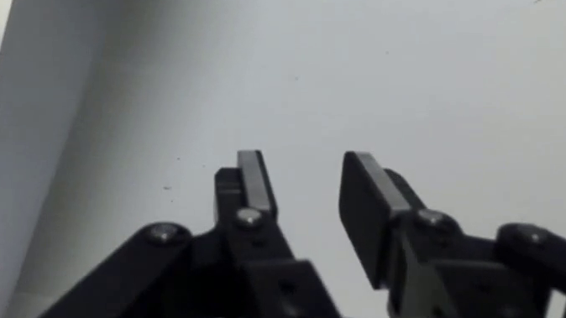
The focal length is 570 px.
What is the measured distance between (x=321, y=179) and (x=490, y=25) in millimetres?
191

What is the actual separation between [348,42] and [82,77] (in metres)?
0.33

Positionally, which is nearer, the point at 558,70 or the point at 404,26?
the point at 404,26

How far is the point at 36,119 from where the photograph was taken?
0.542 feet

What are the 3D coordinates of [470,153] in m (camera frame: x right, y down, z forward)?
(0.169, -0.006, 0.564)

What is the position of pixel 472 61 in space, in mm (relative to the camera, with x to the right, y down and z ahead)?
(154, -82, 502)

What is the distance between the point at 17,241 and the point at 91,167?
0.31 meters

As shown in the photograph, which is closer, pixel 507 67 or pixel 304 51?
pixel 304 51

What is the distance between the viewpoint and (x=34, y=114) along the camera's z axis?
0.537 feet

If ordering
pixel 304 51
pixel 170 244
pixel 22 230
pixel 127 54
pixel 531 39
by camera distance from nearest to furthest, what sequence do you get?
1. pixel 170 244
2. pixel 22 230
3. pixel 127 54
4. pixel 304 51
5. pixel 531 39

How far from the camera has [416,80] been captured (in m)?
0.50

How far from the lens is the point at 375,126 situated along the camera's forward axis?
1.715 feet

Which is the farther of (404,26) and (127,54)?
(404,26)

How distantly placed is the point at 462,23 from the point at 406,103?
7.9cm

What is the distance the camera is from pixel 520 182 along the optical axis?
0.60m

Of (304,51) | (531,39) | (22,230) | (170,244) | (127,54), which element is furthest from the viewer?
(531,39)

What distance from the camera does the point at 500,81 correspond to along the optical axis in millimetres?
520

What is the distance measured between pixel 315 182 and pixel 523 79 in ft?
0.64

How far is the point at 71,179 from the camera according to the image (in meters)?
0.49

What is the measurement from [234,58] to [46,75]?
0.30 metres

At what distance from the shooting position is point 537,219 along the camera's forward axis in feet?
2.06

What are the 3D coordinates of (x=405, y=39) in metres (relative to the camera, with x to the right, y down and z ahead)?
(0.096, -0.096, 0.477)

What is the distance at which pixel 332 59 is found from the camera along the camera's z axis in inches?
18.65
